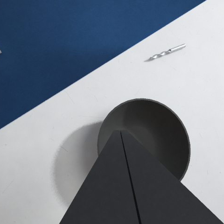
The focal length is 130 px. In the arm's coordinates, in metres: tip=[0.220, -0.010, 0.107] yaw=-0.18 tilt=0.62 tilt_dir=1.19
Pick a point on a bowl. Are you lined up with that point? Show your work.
Bowl: at (151, 132)
Where the gripper would land if lowered straight down: (107, 135)
Error right in the picture ≈ 0.087 m
Error up in the picture ≈ 0.006 m
Picture right, in the arm's axes = (cos(yaw), sin(yaw)) = (cos(-0.18), sin(-0.18)) = (0.984, -0.179)
Picture up, in the arm's axes = (-sin(yaw), cos(yaw)) = (0.179, 0.984)
Move = error right * picture right + error up * picture up = 0.087 * (0.984, -0.179) + 0.006 * (0.179, 0.984) = (0.087, -0.010) m
New position = tip + move = (0.220, -0.010) + (0.087, -0.010) = (0.307, -0.020) m
Length of the move = sqrt(0.087^2 + (-0.010)^2) = 0.088 m
Lined up (within 0.02 m)? 0.088 >= 0.02, so no
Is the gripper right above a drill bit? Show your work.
Drill bit: at (168, 51)
Where the gripper would land if lowered straight down: (107, 135)
Error right in the picture ≈ 0.141 m
Error up in the picture ≈ 0.184 m
Picture right, in the arm's axes = (cos(yaw), sin(yaw)) = (cos(-0.18), sin(-0.18)) = (0.984, -0.179)
Picture up, in the arm's axes = (-sin(yaw), cos(yaw)) = (0.179, 0.984)
Move = error right * picture right + error up * picture up = 0.141 * (0.984, -0.179) + 0.184 * (0.179, 0.984) = (0.172, 0.156) m
New position = tip + move = (0.220, -0.010) + (0.172, 0.156) = (0.392, 0.146) m
Length of the move = sqrt(0.172^2 + 0.156^2) = 0.232 m
Lined up (within 0.02 m)? 0.232 >= 0.02, so no
